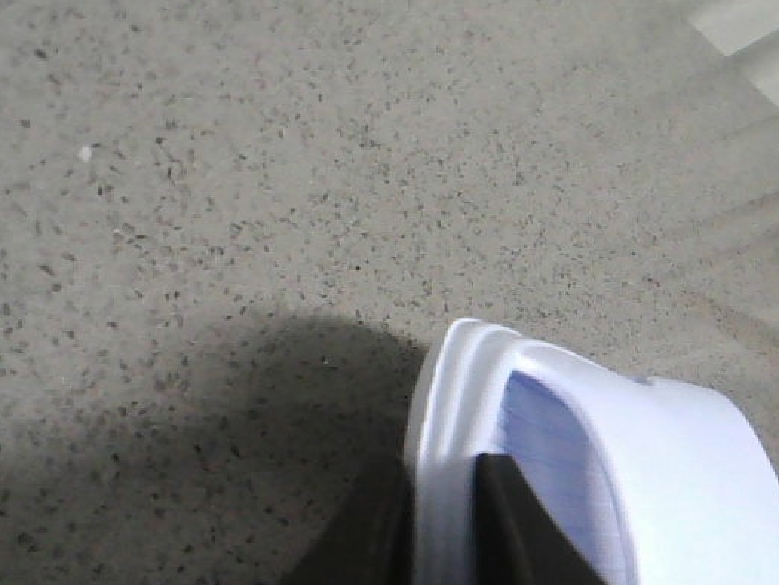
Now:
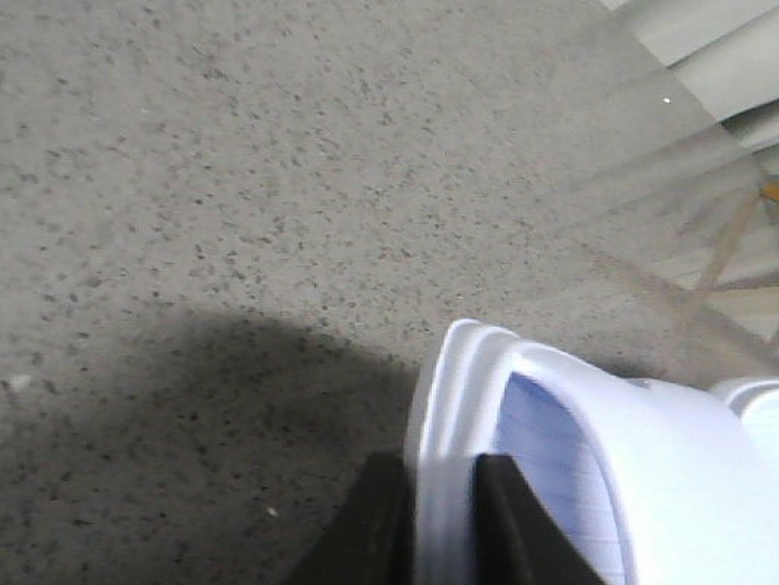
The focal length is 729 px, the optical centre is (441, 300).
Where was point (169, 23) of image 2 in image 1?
[331, 96]
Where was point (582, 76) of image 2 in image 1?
[701, 125]
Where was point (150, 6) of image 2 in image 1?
[314, 81]
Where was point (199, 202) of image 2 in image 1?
[356, 268]
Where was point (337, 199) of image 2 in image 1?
[476, 260]
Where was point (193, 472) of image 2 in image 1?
hidden
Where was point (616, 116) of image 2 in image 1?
[735, 164]
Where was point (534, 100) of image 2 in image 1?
[656, 152]
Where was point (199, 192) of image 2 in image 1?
[356, 258]
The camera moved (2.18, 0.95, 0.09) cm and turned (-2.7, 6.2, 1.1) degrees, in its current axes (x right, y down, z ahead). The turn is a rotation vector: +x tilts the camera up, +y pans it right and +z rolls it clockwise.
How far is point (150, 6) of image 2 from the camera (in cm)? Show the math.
Match in image 1: (314, 81)
Lens distortion: small
With the camera's turn undone = (314, 81) rotated by (2.7, -6.2, -1.1) degrees = (223, 40)
Parallax in x = 223 - 150 = 73 px
Pixels from centre = 223 - 441 = -218 px
Depth = (focal length * move right - pixels from centre * move ahead) / parallax = (729 * 2.18 - (-218) * 0.09) / 73 = (1589.22 - (-19.62)) / 73 = 1608.84 / 73 = 22.0 cm
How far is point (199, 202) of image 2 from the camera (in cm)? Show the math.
Match in image 1: (356, 268)
Lens distortion: small
With the camera's turn undone = (356, 268) rotated by (2.7, -6.2, -1.1) degrees = (273, 235)
Parallax in x = 273 - 199 = 74 px
Pixels from centre = 273 - 441 = -168 px
Depth = (focal length * move right - pixels from centre * move ahead) / parallax = (729 * 2.18 - (-168) * 0.09) / 74 = (1589.22 - (-15.12)) / 74 = 1604.34 / 74 = 21.7 cm
